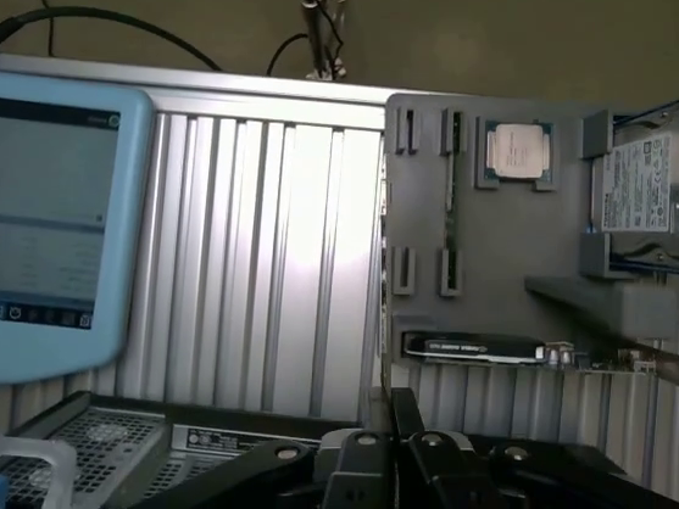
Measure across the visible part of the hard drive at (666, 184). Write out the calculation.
Real size: about 10.3 cm
Edges: (666, 106), (666, 268)
Apparent size = 268 - 106 = 162 px
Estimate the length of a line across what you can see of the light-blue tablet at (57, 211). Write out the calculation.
Real size: about 22.0 cm
Edges: (57, 78), (57, 375)
Apparent size = 375 - 78 = 297 px
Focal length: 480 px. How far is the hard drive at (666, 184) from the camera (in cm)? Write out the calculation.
Distance from the camera = focal length * real size / apparent size = 480 * 10.3 / 162 = 30.5 cm
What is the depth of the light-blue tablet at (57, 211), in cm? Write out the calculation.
Distance from the camera = focal length * real size / apparent size = 480 * 22.0 / 297 = 35.6 cm
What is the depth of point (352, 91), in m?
0.397
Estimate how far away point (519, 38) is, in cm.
127.5
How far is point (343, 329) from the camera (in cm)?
39.1
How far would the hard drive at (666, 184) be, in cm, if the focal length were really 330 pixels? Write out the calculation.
Distance from the camera = focal length * real size / apparent size = 330 * 10.3 / 162 = 21.0 cm
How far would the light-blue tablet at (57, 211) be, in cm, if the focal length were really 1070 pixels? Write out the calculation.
Distance from the camera = focal length * real size / apparent size = 1070 * 22.0 / 297 = 79.3 cm
